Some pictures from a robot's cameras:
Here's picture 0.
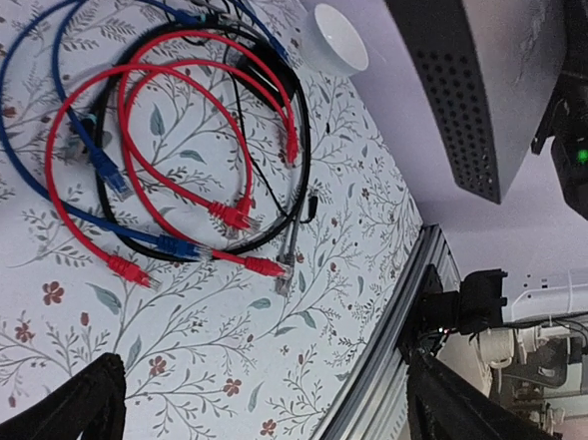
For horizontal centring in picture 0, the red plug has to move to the right.
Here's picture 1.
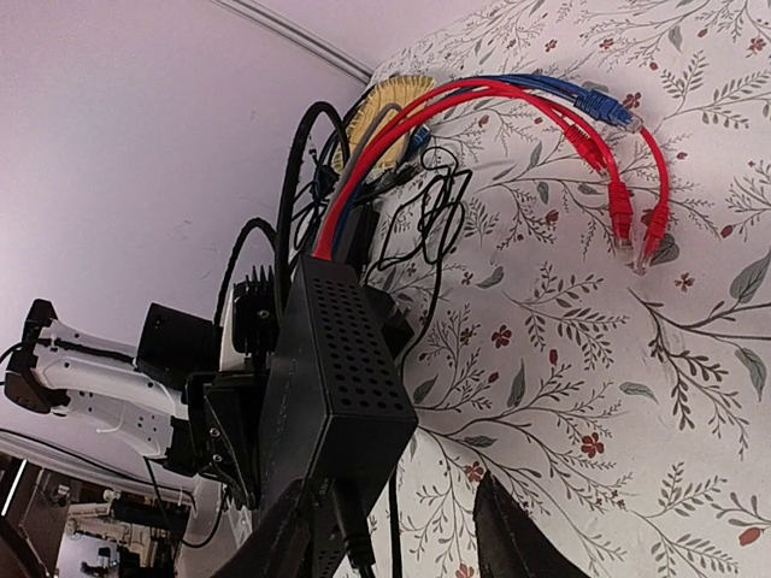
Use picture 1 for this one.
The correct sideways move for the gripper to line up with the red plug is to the right.
